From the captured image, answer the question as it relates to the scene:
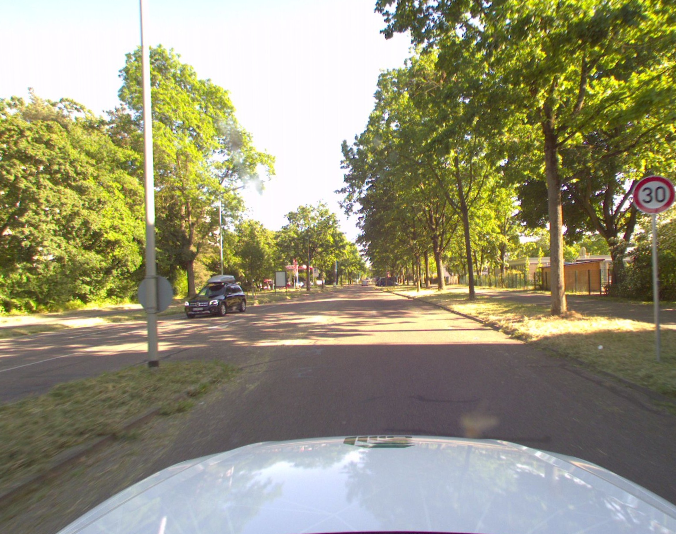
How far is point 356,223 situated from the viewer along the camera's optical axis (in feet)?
124

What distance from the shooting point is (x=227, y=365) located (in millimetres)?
7343

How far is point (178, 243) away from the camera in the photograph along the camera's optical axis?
1579 inches

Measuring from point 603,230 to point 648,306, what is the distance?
10933 mm

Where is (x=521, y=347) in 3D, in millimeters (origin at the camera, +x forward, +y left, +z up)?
(8675, -3964, -1706)

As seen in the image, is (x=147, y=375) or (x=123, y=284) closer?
(x=147, y=375)

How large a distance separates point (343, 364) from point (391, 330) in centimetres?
509

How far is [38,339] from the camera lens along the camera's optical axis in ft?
47.9

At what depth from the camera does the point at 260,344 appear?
10.3m

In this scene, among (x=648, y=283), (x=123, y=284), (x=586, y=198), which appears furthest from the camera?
(x=123, y=284)

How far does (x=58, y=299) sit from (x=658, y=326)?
30.1 m

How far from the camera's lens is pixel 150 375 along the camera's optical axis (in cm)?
639

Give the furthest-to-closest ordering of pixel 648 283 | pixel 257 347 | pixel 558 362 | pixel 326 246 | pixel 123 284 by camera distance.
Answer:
1. pixel 326 246
2. pixel 123 284
3. pixel 648 283
4. pixel 257 347
5. pixel 558 362

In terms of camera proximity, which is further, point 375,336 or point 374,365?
point 375,336

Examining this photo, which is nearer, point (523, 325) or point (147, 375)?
point (147, 375)

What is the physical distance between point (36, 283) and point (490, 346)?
88.7ft

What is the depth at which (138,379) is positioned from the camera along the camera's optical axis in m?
6.30

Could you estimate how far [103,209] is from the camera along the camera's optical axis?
30.7 metres

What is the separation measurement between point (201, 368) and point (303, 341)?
3.63 metres

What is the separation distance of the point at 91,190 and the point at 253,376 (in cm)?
2755

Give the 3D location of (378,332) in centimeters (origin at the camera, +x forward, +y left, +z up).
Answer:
(1197, -120, -185)

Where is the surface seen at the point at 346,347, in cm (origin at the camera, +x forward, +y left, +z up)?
(927, -22, -176)

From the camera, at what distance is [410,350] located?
8.77 m
